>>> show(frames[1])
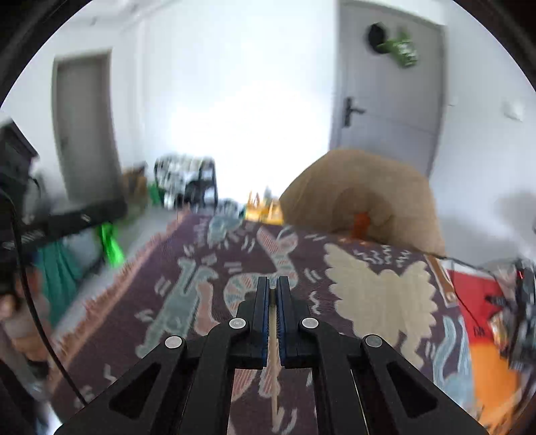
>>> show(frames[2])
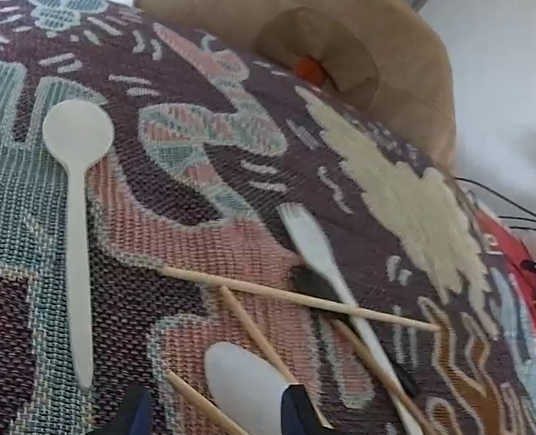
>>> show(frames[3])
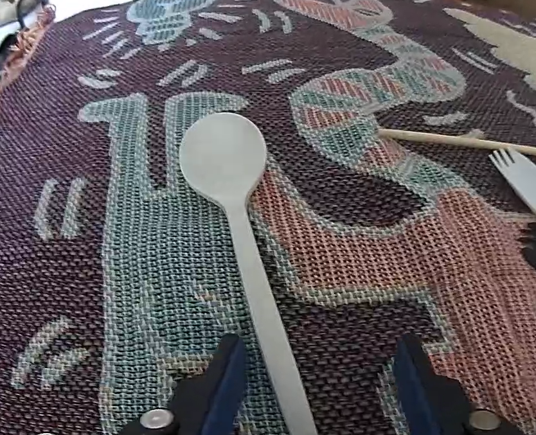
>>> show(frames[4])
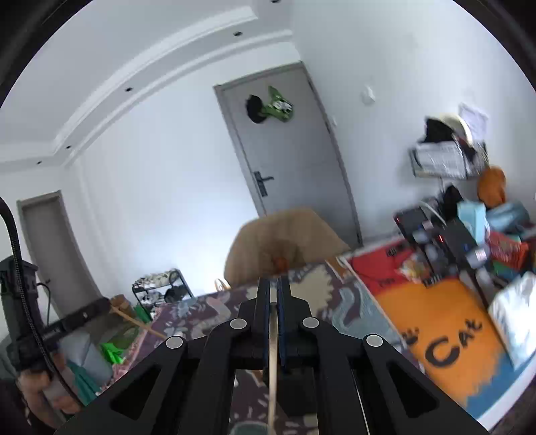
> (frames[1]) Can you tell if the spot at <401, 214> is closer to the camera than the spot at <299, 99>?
yes
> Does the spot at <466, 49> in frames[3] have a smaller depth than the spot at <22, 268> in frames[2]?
no
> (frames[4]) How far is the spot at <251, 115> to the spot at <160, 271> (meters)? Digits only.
1.83
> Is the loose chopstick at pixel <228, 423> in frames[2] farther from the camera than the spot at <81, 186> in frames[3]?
no
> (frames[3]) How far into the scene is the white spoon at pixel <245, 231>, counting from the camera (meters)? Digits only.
0.14
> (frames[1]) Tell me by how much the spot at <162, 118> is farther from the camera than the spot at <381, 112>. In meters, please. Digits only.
0.48
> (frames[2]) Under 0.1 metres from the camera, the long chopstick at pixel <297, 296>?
no
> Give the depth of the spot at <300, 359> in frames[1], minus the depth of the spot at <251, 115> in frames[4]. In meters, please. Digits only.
-1.51
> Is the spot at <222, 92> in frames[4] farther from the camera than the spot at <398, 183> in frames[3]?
yes
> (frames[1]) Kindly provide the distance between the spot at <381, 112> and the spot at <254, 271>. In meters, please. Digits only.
1.46
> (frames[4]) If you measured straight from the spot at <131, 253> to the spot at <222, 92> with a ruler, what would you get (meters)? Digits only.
1.93
